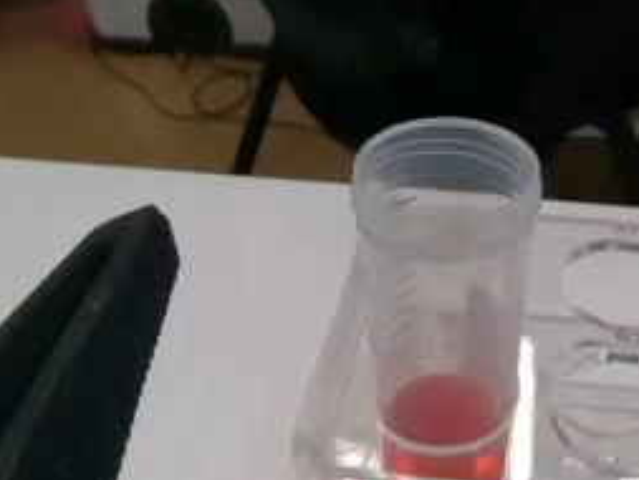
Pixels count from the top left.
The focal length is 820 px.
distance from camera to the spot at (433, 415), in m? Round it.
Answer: 0.15 m
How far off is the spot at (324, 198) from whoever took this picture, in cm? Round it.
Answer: 33 cm
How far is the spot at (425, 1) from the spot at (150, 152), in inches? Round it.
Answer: 42 in
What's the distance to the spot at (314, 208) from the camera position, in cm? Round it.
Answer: 33 cm
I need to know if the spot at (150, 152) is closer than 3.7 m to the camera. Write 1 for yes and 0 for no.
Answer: 1
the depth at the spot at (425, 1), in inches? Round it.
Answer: 29 in
